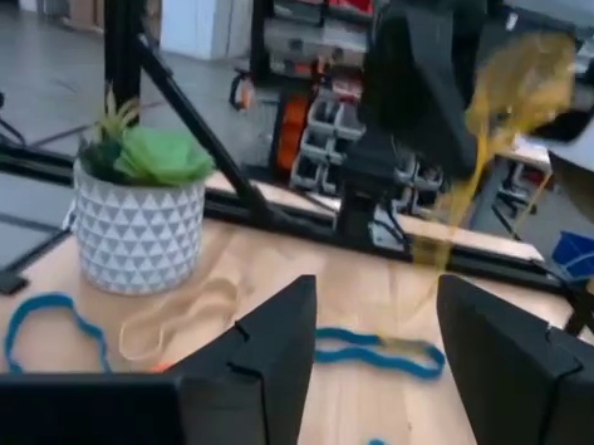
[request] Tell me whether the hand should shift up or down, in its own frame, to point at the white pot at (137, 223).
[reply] down
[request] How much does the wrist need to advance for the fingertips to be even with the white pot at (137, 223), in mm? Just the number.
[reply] 276
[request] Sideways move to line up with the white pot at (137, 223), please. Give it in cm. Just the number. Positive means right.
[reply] -21
